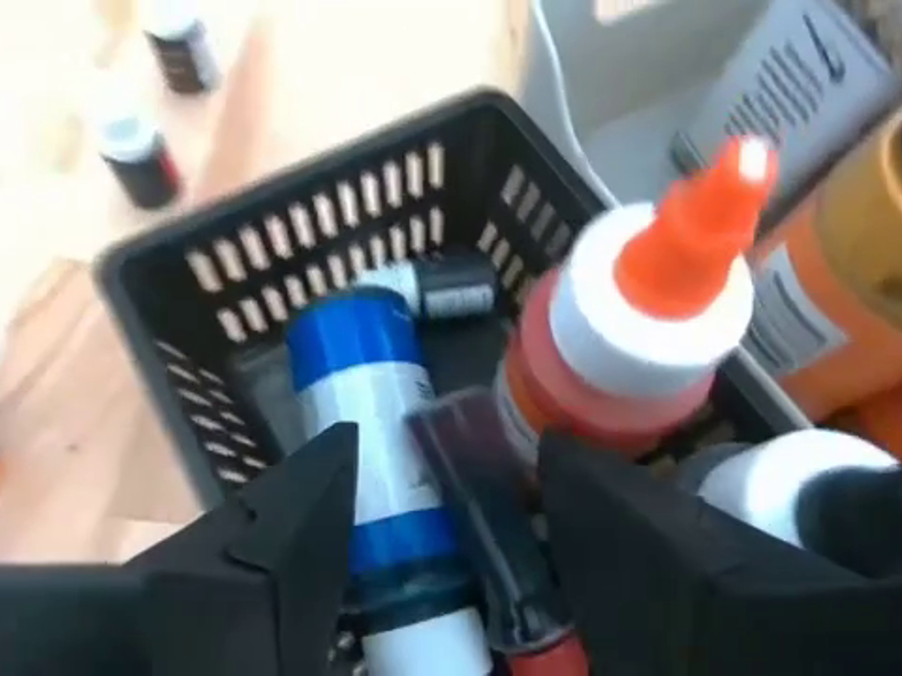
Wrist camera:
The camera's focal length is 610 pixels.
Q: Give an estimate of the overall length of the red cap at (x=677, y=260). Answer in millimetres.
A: approximately 25 mm
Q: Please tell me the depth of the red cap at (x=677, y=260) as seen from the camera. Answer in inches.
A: approximately 3.1 in
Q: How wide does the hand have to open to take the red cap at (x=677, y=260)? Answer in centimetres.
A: approximately 1.1 cm
